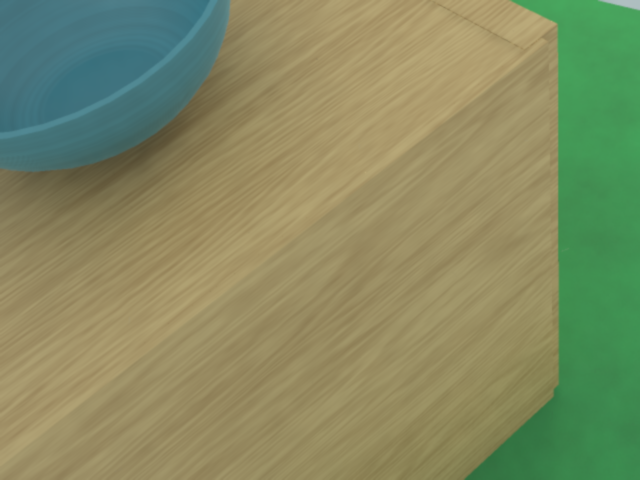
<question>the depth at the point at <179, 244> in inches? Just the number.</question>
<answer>11.2</answer>
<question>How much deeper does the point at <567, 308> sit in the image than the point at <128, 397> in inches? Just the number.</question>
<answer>11.9</answer>
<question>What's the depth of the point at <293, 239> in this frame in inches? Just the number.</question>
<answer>10.8</answer>
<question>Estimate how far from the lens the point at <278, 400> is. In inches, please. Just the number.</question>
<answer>12.7</answer>
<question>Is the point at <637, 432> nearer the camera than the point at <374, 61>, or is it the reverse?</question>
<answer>point at <374, 61></answer>
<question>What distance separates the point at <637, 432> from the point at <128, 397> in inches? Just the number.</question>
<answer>14.2</answer>
